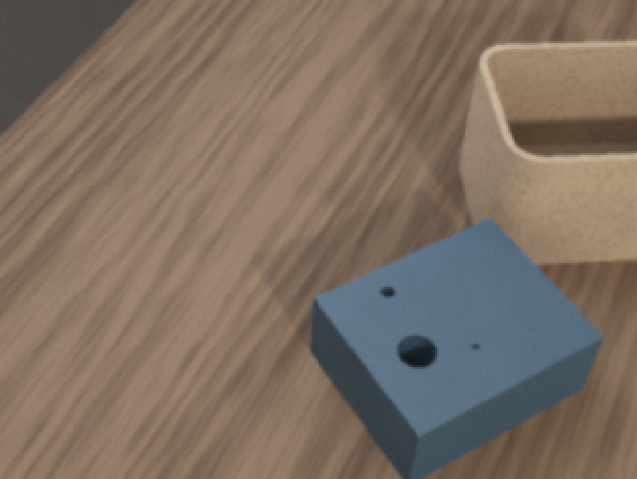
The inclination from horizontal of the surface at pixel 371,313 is 0 deg.
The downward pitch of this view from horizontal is 48 deg.
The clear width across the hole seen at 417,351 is 2.2 cm.
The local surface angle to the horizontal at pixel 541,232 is 90 deg.
